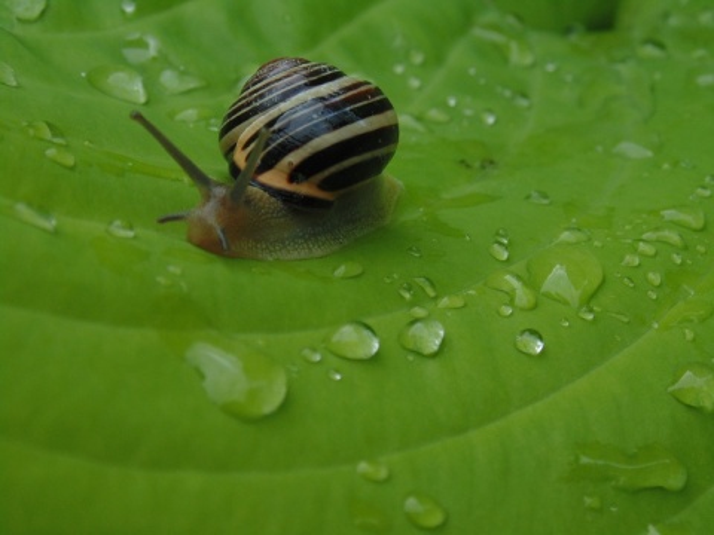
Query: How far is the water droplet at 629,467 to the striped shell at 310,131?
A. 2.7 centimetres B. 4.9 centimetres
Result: B. 4.9 centimetres
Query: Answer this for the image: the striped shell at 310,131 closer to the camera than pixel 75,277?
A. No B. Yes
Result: A. No
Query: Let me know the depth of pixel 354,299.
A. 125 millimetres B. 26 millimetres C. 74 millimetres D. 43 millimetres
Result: A. 125 millimetres
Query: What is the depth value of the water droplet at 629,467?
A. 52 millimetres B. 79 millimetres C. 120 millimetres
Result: C. 120 millimetres
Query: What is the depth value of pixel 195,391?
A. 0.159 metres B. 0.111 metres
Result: B. 0.111 metres
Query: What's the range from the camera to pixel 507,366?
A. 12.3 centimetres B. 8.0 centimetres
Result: A. 12.3 centimetres
